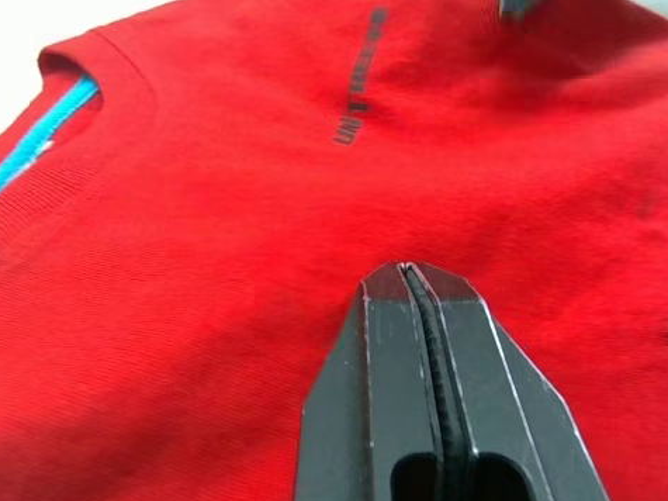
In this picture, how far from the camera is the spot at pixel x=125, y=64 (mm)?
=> Close to 157 millimetres.
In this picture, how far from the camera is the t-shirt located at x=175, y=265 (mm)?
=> Close to 101 millimetres.
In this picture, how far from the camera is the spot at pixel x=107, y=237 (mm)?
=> Close to 109 millimetres.
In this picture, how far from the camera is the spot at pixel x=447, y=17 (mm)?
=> Close to 161 millimetres.
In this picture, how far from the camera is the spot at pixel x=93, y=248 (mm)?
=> Close to 107 millimetres.
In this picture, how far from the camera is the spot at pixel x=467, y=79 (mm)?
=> Close to 148 millimetres.
